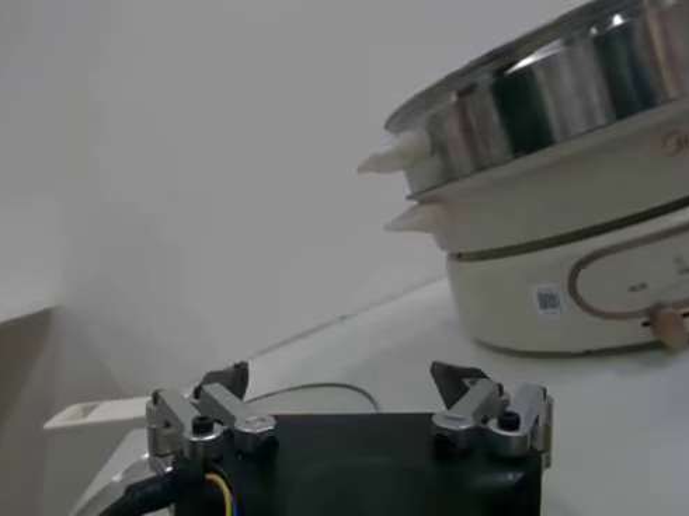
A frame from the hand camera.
Question: Can you tell how far the surface at (320, 311) is from the camera? In cm, please. Round it.
Answer: 75 cm

Question: Estimate the true distance between the surface at (583, 261) and the surface at (45, 206). In cm, please. Round it.
Answer: 72 cm

Question: Give the depth of the surface at (45, 206) relative to the camera. In cm, please. Round it.
Answer: 68 cm

Question: Estimate how far from the lens the surface at (470, 234) is. In cm, please. Round it.
Answer: 37 cm

Question: How much farther from the camera is the surface at (37, 366) than the surface at (486, 125)? In cm, please. Round it.
Answer: 36 cm

Question: Compute the depth difference, the surface at (583, 261) minus the surface at (667, 483). In cm, please. Round it.
Answer: 11 cm

